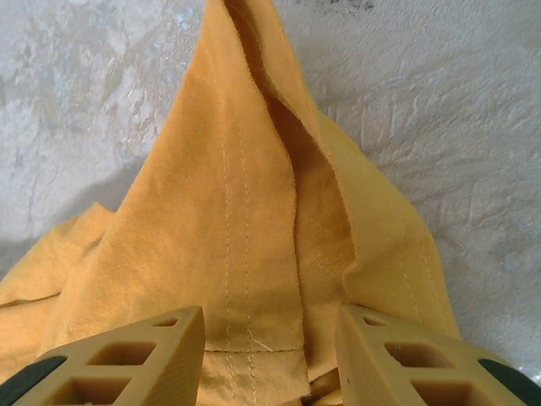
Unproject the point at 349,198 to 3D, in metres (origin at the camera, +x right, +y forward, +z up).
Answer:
(0.020, 0.082, 0.001)

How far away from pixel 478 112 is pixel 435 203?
0.088 ft

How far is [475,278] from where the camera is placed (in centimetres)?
9.4

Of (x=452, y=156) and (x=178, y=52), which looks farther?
(x=178, y=52)

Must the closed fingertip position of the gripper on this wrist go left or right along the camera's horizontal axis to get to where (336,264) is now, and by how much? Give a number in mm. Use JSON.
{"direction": "right", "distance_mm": 19}

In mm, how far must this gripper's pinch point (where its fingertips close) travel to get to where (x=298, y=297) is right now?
10

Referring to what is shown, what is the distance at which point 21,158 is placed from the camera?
0.615ft

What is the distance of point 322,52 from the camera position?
10.4 cm

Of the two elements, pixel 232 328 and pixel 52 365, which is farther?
pixel 232 328

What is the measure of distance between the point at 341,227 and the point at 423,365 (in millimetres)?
39

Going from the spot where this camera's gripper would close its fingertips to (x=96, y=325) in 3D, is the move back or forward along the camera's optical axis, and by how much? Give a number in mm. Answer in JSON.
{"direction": "forward", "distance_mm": 20}

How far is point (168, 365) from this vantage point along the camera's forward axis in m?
0.064

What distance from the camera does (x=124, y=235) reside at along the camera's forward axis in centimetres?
10.9

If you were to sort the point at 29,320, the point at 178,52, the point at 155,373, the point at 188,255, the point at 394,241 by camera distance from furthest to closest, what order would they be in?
the point at 29,320 > the point at 178,52 > the point at 188,255 > the point at 394,241 > the point at 155,373

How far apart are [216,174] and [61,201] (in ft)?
0.401

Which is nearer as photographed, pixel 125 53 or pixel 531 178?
pixel 531 178

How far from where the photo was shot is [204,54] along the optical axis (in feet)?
0.314

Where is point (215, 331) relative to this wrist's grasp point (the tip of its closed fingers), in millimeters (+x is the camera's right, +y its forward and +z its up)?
(-16, 4, -4)

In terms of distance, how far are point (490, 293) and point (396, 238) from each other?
0.036 metres

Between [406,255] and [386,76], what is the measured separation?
0.169 feet

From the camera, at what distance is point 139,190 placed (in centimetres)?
10.6

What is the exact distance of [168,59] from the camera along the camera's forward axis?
13.1 cm

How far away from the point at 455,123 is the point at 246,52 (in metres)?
0.061

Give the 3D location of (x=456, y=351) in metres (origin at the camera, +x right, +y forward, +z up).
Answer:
(0.038, 0.066, -0.030)

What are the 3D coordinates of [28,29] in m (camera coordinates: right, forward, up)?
(-0.121, 0.167, 0.087)

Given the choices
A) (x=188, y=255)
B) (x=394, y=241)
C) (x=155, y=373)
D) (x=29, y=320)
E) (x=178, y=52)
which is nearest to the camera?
(x=155, y=373)

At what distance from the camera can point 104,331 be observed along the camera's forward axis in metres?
0.114
